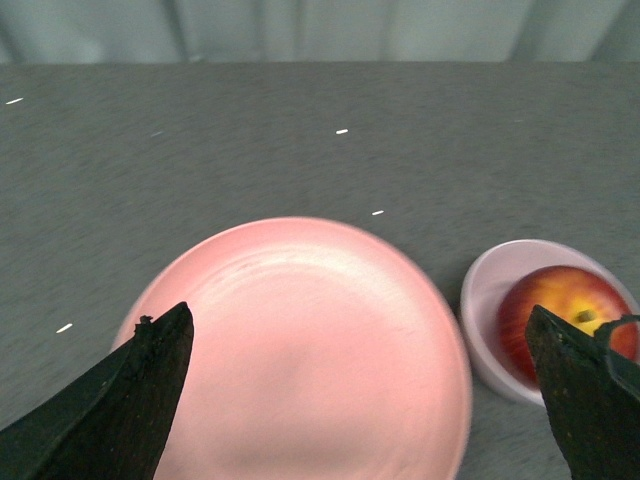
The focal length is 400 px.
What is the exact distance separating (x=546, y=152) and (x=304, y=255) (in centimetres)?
29.1

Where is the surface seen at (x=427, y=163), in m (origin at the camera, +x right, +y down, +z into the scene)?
(0.107, -0.082, 0.394)

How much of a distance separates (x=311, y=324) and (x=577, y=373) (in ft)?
0.705

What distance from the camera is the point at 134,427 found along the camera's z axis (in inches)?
2.97

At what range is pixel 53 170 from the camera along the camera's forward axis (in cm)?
36.2

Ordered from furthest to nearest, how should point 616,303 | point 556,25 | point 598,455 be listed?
point 556,25 → point 616,303 → point 598,455

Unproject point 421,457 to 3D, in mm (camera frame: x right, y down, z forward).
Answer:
(62, 129, 242)

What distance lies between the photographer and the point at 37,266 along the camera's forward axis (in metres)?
0.308

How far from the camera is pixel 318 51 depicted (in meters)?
0.463

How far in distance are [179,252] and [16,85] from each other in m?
0.292

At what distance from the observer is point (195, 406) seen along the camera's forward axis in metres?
0.252

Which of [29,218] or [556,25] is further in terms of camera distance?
[556,25]

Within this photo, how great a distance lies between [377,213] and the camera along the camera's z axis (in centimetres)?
35.5

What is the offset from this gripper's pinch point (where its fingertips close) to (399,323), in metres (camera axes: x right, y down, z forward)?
(0.048, 0.037, 0.186)

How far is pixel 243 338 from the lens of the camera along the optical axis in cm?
27.7

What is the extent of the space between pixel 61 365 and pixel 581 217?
445 millimetres

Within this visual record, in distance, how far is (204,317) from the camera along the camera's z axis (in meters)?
0.283

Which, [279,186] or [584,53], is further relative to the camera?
[584,53]

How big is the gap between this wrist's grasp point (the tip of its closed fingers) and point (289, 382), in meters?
0.179

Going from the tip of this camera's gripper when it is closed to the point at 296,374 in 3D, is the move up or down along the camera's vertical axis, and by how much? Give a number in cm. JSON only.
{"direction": "down", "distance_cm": 6.7}

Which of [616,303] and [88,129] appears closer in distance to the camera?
[616,303]

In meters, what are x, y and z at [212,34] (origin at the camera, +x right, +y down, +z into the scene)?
(-0.117, -0.232, 0.434)

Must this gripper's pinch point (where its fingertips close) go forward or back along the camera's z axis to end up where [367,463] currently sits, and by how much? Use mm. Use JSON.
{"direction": "forward", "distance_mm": 142}

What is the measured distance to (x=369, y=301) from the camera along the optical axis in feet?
0.976

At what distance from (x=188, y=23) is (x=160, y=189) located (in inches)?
7.71

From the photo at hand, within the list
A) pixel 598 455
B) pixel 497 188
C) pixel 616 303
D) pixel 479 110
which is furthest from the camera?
pixel 479 110

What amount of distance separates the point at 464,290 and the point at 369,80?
0.297m
